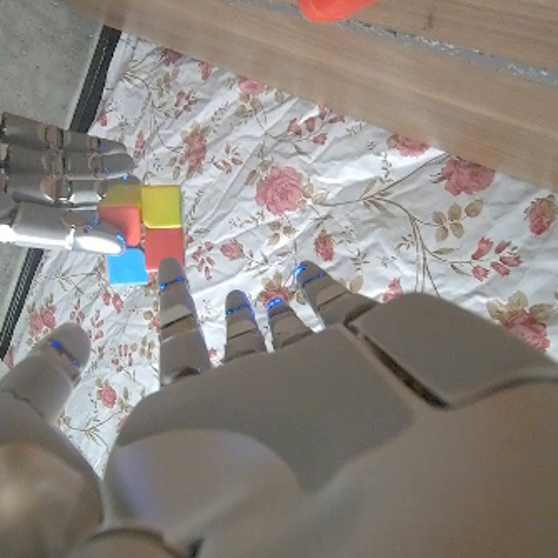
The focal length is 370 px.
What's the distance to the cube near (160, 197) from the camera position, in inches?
About 9.2 in

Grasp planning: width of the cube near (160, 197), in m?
About 0.025 m

